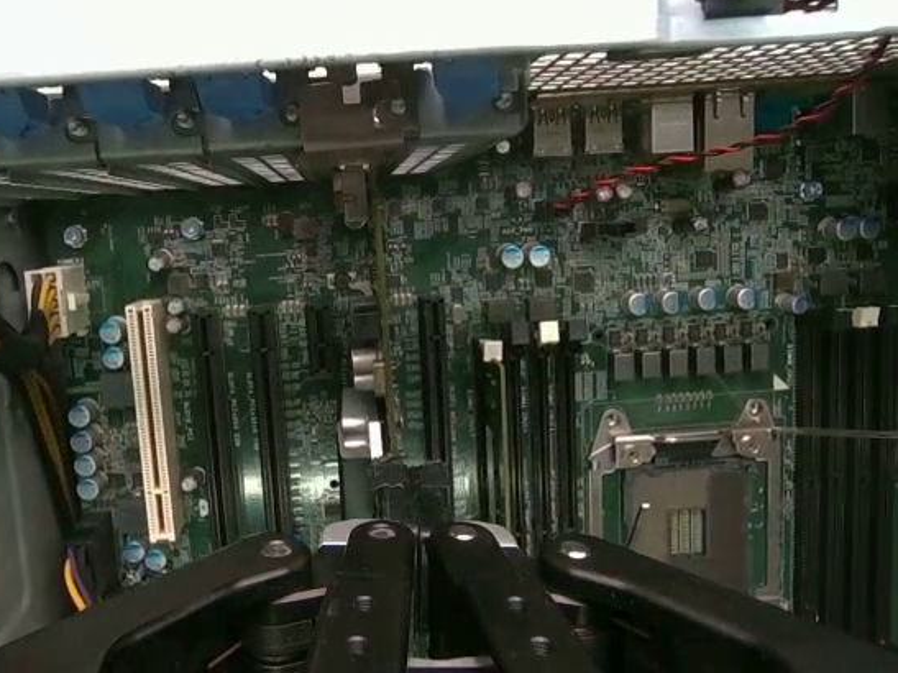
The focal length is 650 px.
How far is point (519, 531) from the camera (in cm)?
24.5
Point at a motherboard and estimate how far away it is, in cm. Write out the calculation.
Position in the image: (572, 353)
Opposite edges: (64, 346), (866, 378)
Size in the image = sqrt((866 - 64)**2 + (378 - 346)**2) = 803 px
Actual size ~ 30.2 cm
Depth = focal length * actual size / size in the image = 650 * 30.2 / 803 = 24.4 cm
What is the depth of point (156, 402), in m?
0.226
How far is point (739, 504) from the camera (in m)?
0.249
